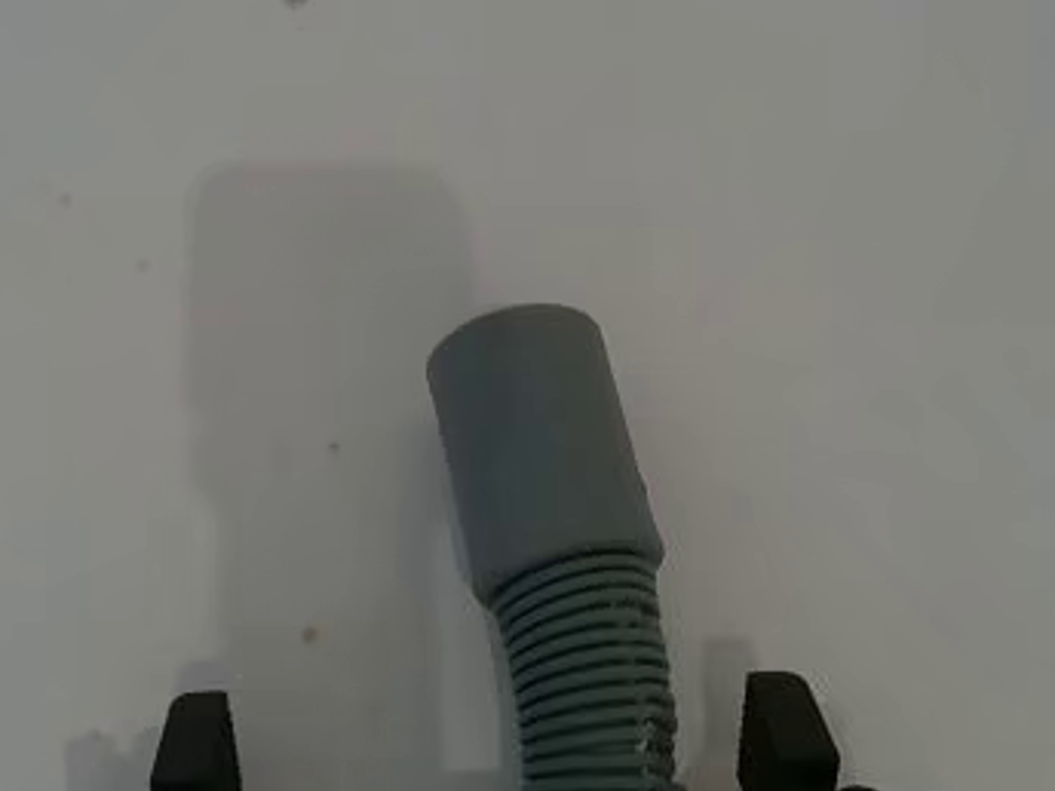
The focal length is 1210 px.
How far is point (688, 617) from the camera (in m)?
0.202
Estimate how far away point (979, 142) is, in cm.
22.9
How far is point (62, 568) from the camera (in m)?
0.203
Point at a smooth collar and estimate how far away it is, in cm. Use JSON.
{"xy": [541, 436], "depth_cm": 16.9}
